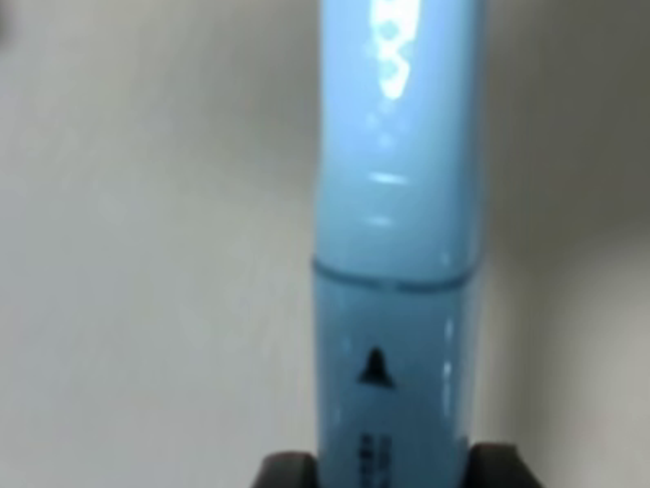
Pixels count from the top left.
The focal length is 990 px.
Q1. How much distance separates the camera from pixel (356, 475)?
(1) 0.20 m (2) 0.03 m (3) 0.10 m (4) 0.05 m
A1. 3

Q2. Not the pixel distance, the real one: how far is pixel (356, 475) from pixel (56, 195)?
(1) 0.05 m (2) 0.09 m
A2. 2

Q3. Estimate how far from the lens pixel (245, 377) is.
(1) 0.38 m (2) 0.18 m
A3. 2

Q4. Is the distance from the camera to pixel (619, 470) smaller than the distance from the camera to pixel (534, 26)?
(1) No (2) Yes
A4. 1

